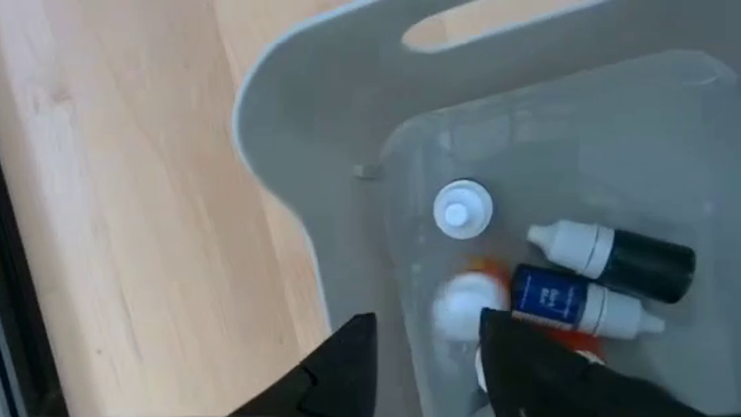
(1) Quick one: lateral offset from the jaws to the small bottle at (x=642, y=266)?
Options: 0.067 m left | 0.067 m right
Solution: 0.067 m right
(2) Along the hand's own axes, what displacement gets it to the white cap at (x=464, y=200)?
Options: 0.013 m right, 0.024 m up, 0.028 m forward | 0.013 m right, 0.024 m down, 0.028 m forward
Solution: 0.013 m right, 0.024 m up, 0.028 m forward
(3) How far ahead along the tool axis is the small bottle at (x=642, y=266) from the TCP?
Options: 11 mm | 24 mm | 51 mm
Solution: 24 mm
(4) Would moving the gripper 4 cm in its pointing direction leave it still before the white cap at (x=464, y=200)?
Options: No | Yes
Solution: No
